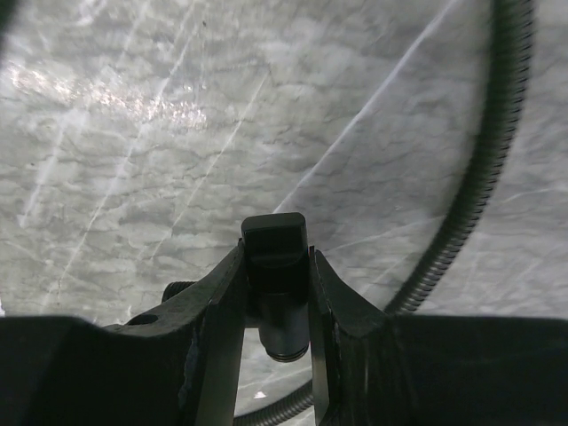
For the spot at <429, 192> and the spot at <328, 280>, whose distance to the camera is larger?
1. the spot at <429, 192>
2. the spot at <328, 280>
1
Distance of the spot at <289, 324> from the lens?
1. 272 mm
2. 502 mm
3. 148 mm
3
How far away does the spot at <97, 35> sit from the point where this was shot?
1. 136 mm
2. 219 mm
1
How far off is the spot at <478, 120> from whoever took this picture?
1. 20 mm
2. 78 mm
3. 39 mm
4. 156 mm
4
